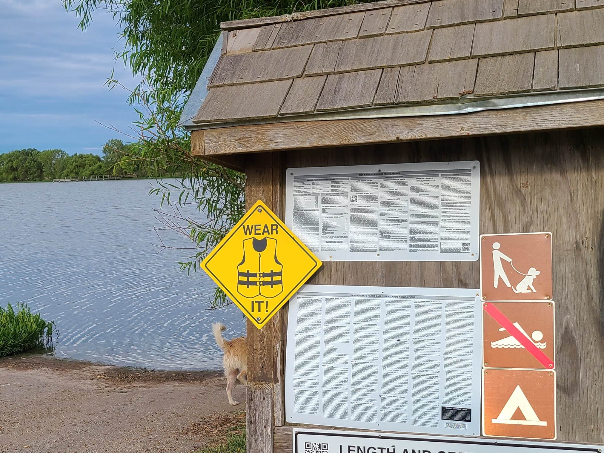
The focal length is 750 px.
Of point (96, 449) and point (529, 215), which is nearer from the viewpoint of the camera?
point (529, 215)

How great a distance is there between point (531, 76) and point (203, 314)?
1545 cm

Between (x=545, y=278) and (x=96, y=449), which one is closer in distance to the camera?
(x=545, y=278)

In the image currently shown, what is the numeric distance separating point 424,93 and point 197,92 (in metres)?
1.06

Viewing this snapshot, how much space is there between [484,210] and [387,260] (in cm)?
42

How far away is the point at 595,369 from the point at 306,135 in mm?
1415

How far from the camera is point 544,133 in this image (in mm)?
3040

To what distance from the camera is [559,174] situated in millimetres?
3017

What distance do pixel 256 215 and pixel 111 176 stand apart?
478cm

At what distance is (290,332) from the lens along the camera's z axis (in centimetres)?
323

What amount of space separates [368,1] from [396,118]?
129 inches

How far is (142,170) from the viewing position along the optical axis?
23.7 ft

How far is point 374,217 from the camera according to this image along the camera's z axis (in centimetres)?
317

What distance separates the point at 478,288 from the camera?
3.04 m

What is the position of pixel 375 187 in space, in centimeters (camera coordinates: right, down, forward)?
(30, -16, 318)

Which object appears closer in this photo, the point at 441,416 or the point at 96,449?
the point at 441,416

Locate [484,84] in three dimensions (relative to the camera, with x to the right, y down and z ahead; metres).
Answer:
(0.65, -0.51, 2.88)

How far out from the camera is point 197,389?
31.9ft

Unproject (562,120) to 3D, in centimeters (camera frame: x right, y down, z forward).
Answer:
(89, -36, 279)

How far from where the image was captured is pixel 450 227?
3.08 meters

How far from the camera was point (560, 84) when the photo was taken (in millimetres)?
2783
